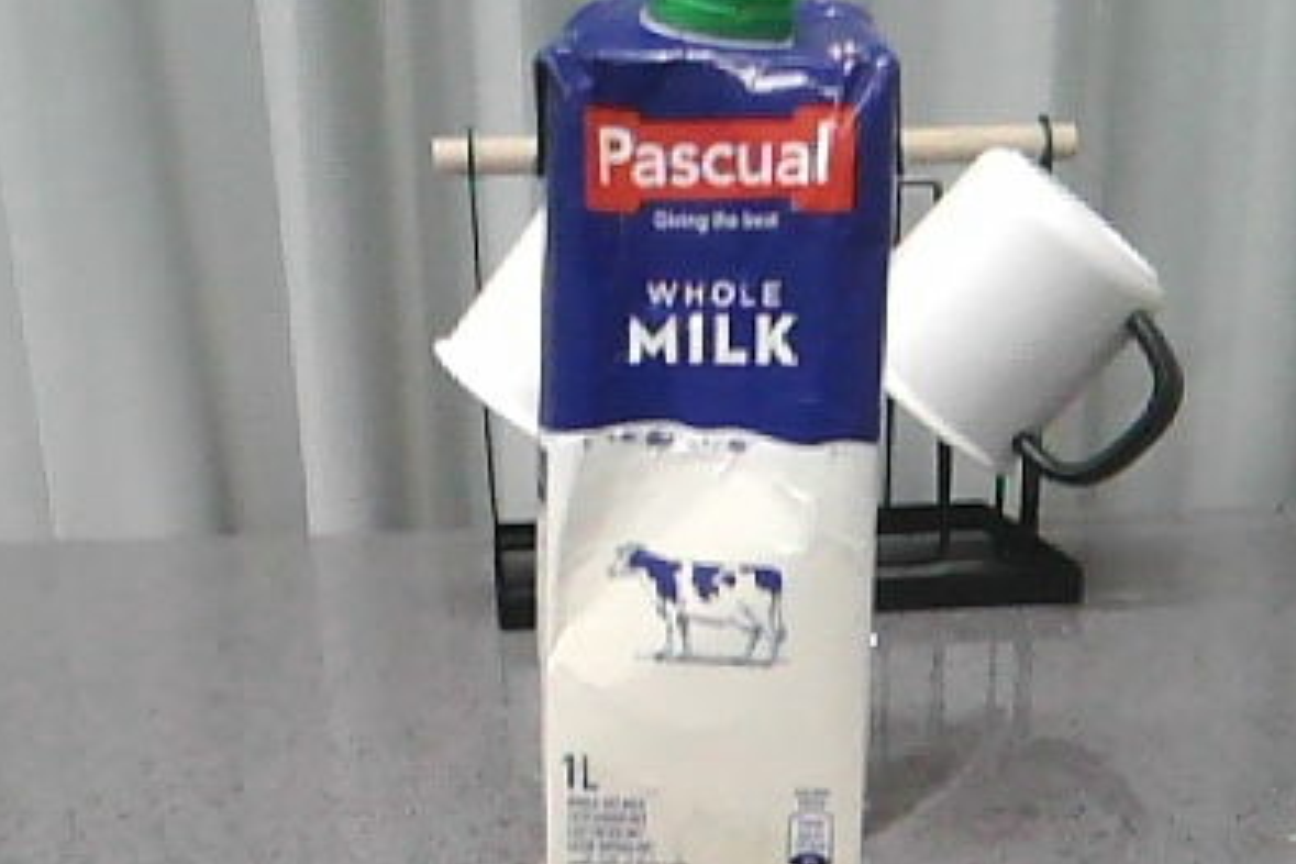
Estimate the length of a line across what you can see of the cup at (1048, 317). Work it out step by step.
True size ≈ 8.9 cm
Endpoints: (944, 437), (1119, 236)
Apparent size = √((1119 − 944)² + (437 − 236)²) = 267 px
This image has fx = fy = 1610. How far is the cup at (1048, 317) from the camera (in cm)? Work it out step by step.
Distance = focal length × true size / apparent size = 1610 × 8.9 / 267 = 53.7 cm
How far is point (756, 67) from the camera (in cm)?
32.3
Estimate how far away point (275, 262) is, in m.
0.756
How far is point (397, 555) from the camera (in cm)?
73.9
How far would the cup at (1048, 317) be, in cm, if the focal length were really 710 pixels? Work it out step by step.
Distance = focal length × true size / apparent size = 710 × 8.9 / 267 = 23.7 cm
